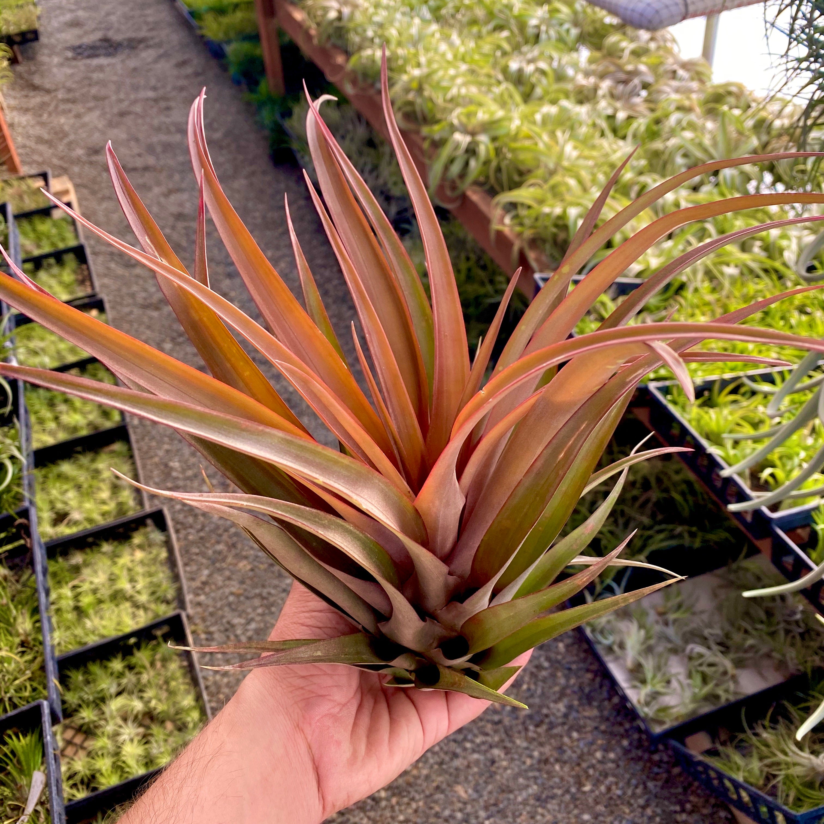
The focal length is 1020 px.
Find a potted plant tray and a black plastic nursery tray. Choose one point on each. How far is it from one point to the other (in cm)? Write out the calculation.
Potted plant tray: pixel (712, 461), depth ≈ 173.4 cm
Black plastic nursery tray: pixel (697, 719), depth ≈ 182.7 cm
Offset in the image plane ≈ 46.7 cm
Depth offset = 182.7 − 173.4 = 9.3 cm
Total distance = √(offset in the image plane² + depth offset²) = √(46.7² + 9.3²) = 47.6 cm
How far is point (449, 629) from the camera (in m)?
1.234
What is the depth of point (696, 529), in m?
2.044
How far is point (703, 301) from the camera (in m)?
1.933
